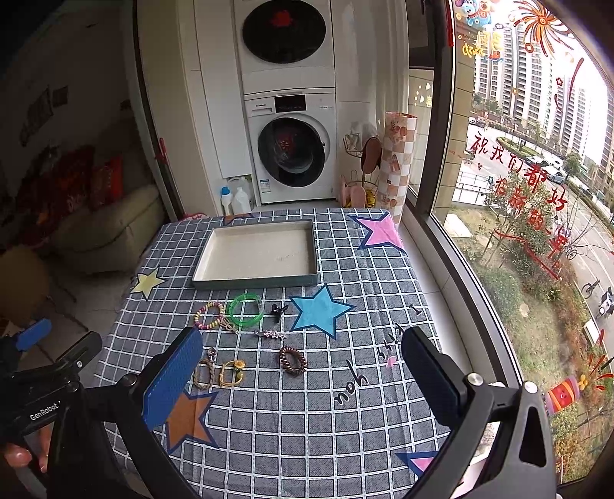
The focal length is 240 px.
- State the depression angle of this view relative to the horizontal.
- 42°.
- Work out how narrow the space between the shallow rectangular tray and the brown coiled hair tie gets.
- 147 millimetres.
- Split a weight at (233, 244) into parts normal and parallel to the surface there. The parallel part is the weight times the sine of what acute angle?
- 1°.
